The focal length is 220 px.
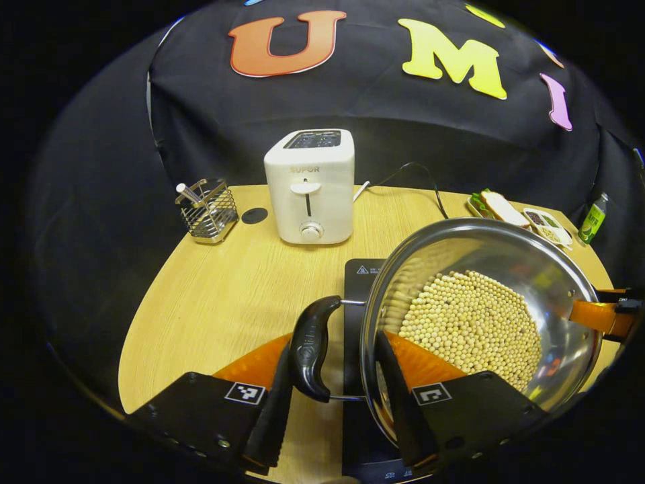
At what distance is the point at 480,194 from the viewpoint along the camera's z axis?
387 mm

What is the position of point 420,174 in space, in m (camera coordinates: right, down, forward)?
(0.270, -0.217, 0.526)

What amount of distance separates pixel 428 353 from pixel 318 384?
0.214ft

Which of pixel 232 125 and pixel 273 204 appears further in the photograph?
pixel 232 125

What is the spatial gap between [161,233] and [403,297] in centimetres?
64.8

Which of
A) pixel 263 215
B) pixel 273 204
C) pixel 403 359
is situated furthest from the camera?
pixel 263 215

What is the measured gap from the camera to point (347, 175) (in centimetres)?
25.2

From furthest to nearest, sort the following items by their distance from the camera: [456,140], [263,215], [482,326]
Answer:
[456,140] > [263,215] > [482,326]

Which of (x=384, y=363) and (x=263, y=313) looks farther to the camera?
(x=263, y=313)

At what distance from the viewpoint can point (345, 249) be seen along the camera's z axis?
0.327 meters

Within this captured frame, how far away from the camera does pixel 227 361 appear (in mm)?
185

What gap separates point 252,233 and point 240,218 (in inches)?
2.53

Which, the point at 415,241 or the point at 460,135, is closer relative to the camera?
the point at 415,241

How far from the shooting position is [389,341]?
116 mm

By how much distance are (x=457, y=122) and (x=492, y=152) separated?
16.5 centimetres

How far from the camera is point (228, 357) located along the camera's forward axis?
0.190 meters

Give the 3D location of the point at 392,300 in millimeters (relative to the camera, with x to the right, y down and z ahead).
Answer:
(58, 56, 166)

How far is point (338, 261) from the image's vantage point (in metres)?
0.306

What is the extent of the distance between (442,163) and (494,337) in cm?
53.2

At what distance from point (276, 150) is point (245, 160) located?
1.062ft

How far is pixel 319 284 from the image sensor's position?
0.274m

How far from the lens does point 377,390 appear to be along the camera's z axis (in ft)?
0.268

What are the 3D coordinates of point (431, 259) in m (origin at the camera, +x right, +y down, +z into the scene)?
(0.104, 0.019, 0.186)
